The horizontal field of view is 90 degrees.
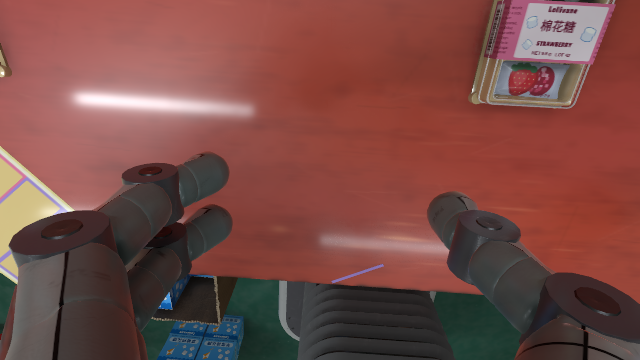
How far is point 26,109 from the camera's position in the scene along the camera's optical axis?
23.6 centimetres

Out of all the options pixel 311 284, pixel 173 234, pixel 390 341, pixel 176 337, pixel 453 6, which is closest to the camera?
pixel 173 234

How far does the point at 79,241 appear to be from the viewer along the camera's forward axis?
0.066 metres

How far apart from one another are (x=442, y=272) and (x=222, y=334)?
1.227 meters

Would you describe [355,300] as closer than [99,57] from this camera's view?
No

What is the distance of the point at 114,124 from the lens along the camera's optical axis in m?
0.239

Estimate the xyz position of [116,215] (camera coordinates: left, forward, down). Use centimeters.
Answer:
(5.0, 7.8, 0.9)

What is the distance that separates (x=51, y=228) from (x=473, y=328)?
5.243 feet

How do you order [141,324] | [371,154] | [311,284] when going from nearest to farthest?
[141,324] < [371,154] < [311,284]

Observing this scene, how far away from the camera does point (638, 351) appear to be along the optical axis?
2.43 inches

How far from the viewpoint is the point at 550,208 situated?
0.259 m

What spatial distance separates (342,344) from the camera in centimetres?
57.1

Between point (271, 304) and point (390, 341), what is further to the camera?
point (271, 304)

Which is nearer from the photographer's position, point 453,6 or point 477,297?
point 453,6

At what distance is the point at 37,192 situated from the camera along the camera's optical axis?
0.265m

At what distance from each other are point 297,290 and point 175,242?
905 mm

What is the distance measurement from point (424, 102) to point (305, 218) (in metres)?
0.130

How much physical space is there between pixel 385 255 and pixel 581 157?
6.61 inches

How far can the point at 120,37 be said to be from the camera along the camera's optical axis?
213 millimetres

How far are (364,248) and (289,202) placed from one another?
79mm

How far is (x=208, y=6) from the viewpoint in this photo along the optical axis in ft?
0.669

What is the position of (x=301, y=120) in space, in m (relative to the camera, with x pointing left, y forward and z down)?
(0.014, 0.234, -0.044)

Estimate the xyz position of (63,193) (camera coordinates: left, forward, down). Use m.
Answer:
(0.214, 0.265, 0.011)
